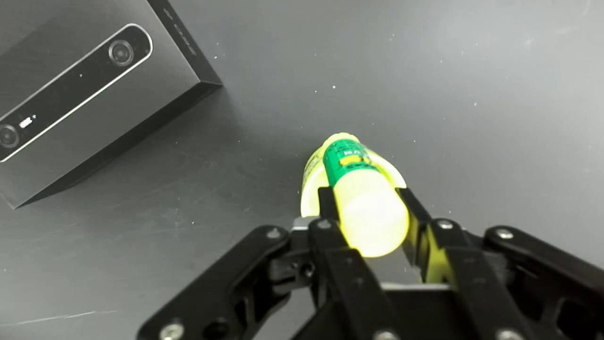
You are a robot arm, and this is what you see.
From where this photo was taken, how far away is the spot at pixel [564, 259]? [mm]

Looks like 106 mm.

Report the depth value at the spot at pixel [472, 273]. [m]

The spot at pixel [472, 273] sits about 0.093 m away.

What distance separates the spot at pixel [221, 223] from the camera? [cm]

Roughly 38.1 cm from the viewpoint.

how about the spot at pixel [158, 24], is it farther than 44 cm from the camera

No.

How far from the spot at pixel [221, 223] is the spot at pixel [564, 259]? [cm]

I get 32.5 cm.

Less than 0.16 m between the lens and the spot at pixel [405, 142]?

No.

